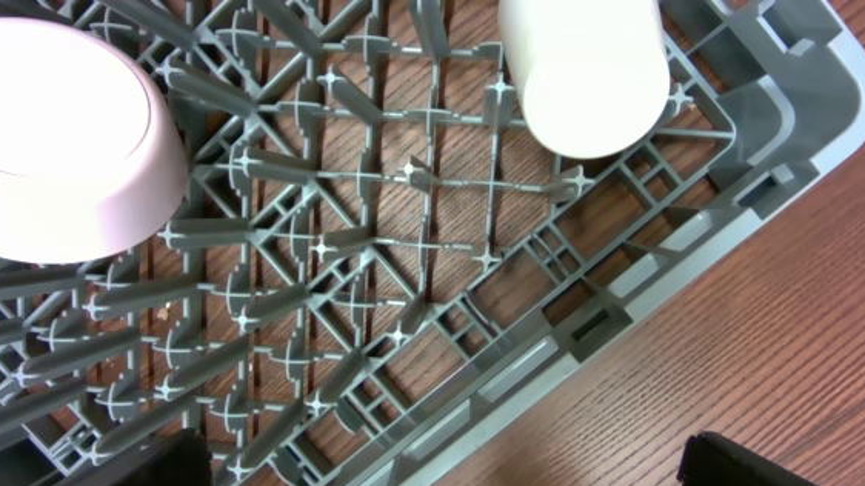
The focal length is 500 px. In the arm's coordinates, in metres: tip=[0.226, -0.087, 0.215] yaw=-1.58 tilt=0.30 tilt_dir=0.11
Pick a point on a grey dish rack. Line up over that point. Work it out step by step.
Grey dish rack: at (791, 102)
Spot straight below the gripper: (460, 289)
Error right in the picture ≈ 0.154 m
Error up in the picture ≈ 0.098 m
Picture right, in the arm's axes = (cos(yaw), sin(yaw)) = (cos(-1.58), sin(-1.58)) = (-0.009, -1.000)
Picture up, in the arm's axes = (-sin(yaw), cos(yaw)) = (1.000, -0.009)
Move = error right · picture right + error up · picture up = 0.154 · (-0.009, -1.000) + 0.098 · (1.000, -0.009) = (0.097, -0.155) m
New position = tip + move = (0.226, -0.087) + (0.097, -0.155) = (0.323, -0.242) m
Distance to move = √(0.097² + (-0.155)²) = 0.183 m
Lined up before the move (within 0.02 m)? 0.183 ≥ 0.02, so no
